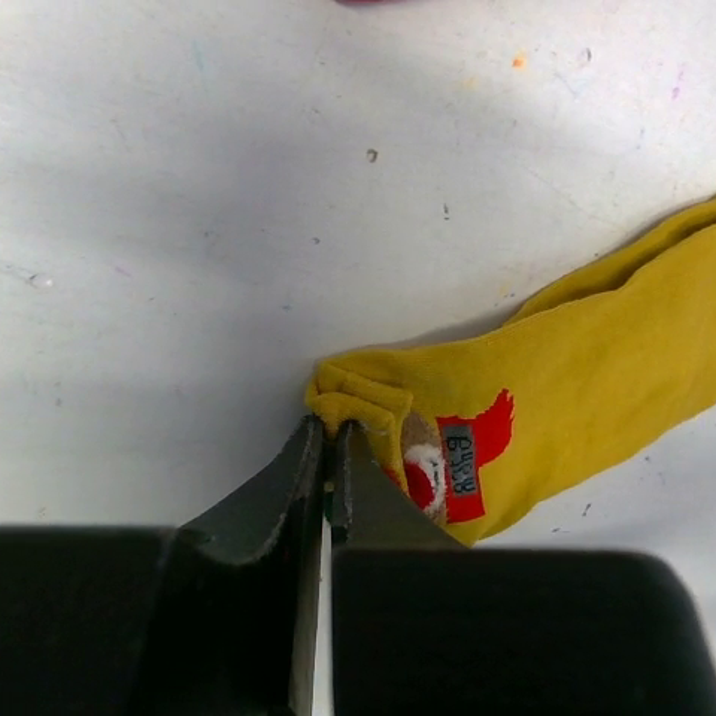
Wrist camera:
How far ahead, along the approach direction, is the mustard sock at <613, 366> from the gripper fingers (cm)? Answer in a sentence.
The fingertips would come level with the mustard sock at <613, 366> after a forward move of 3.6 cm.
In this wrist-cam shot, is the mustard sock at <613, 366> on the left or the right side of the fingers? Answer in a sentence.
To center on the mustard sock at <613, 366>, the arm must translate right.
